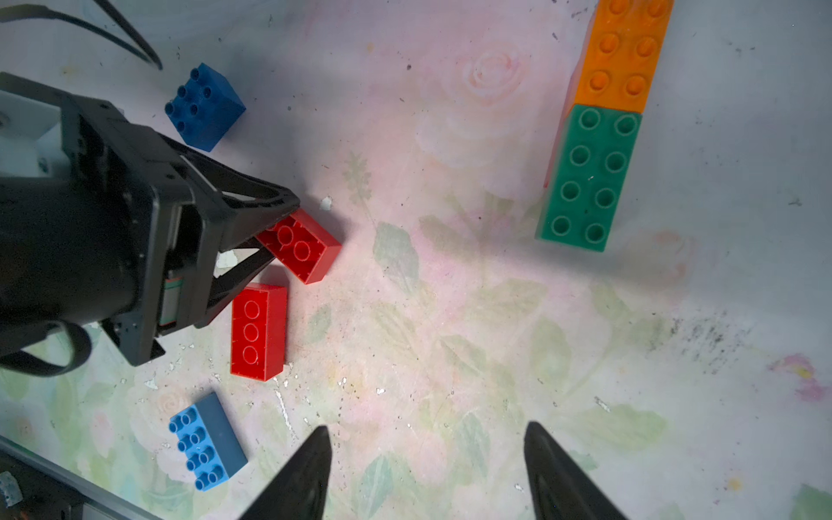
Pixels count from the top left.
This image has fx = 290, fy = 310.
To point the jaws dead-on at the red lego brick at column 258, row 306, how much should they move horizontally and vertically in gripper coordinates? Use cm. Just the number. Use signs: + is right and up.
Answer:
[-12.0, -3.1]
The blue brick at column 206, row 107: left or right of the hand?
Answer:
left
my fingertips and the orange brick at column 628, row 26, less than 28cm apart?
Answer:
yes
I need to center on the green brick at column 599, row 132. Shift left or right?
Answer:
right
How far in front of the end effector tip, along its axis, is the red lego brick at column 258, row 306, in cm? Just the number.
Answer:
11.7
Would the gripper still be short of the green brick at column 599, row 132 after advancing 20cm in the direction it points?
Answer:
no
